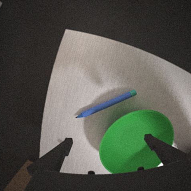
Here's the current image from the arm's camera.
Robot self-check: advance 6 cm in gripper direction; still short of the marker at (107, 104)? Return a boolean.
True
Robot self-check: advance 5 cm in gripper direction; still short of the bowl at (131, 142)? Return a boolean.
True
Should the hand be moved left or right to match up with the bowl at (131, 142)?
From what I can see, right.
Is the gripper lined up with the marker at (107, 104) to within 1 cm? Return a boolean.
False
